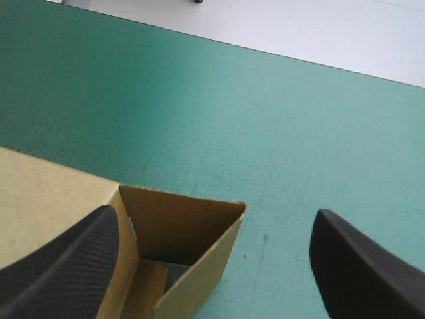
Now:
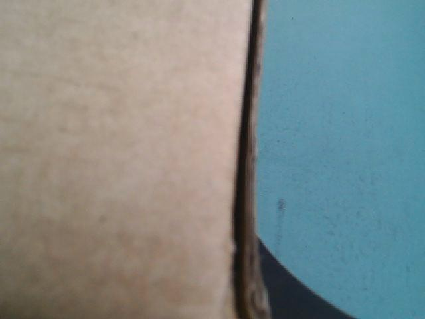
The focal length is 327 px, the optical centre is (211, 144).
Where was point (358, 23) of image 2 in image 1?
[337, 118]
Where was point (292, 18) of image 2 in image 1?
[289, 114]
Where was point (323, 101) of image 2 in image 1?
[303, 172]
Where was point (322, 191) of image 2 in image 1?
[293, 231]
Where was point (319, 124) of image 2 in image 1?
[298, 187]
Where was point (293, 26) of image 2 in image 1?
[289, 119]
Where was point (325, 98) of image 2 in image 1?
[304, 170]
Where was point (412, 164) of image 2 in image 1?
[361, 220]
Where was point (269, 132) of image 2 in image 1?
[263, 190]
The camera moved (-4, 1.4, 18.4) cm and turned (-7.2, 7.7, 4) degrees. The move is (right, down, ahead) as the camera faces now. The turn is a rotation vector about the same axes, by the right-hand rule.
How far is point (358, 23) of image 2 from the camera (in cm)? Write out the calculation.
Match in image 1: (337, 118)
Lens distortion: small
With the camera's turn undone = (337, 118) rotated by (7.2, -7.7, -4) degrees = (287, 71)
Shift in x = 287 - 358 = -71 px
Pixels from centre = 287 - 211 = 76 px
Depth = (focal length * move right - pixels from centre * move ahead) / shift = (327 * (-4) - 76 * 18.4) / (-71) = (-1308 - 1398.4) / (-71) = -2706.4 / (-71) = 38.1 cm
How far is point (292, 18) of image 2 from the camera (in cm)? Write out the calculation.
Match in image 1: (289, 114)
Lens distortion: small
With the camera's turn undone = (289, 114) rotated by (7.2, -7.7, -4) degrees = (241, 69)
Shift in x = 241 - 292 = -51 px
Pixels from centre = 241 - 211 = 30 px
Depth = (focal length * move right - pixels from centre * move ahead) / shift = (327 * (-4) - 30 * 18.4) / (-51) = (-1308 - 552) / (-51) = -1860 / (-51) = 36.5 cm
